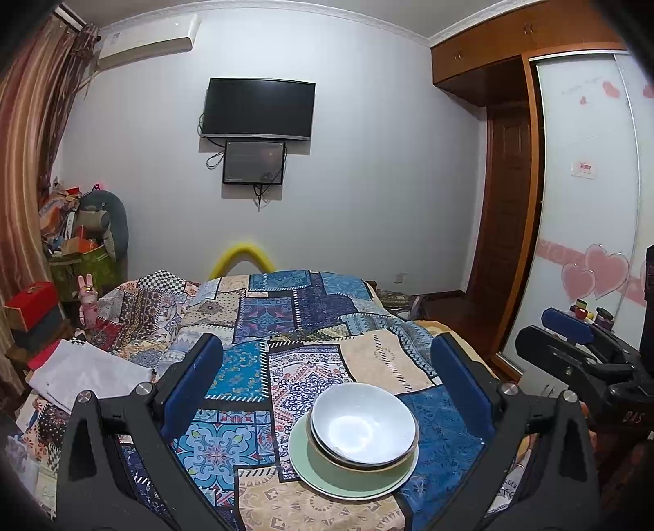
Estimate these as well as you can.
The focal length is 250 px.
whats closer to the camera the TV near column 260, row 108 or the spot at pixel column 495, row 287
TV near column 260, row 108
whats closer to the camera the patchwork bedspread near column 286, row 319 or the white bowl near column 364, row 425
white bowl
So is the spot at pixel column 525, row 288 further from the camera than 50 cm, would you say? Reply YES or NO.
YES
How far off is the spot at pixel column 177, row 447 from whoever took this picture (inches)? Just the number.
10.3
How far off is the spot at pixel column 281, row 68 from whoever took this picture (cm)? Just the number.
135.0
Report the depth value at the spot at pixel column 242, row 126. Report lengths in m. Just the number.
1.359
